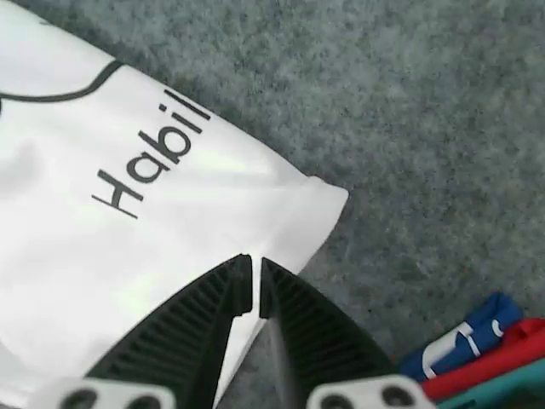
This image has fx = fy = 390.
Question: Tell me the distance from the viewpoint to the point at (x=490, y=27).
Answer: 17.1 cm

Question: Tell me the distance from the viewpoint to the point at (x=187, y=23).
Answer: 15.4 cm

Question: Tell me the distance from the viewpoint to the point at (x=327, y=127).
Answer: 16.9 cm

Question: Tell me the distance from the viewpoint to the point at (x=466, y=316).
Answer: 19.9 cm

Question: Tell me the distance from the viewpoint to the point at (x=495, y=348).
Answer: 18.9 cm

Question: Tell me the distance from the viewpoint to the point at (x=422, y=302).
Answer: 19.3 cm

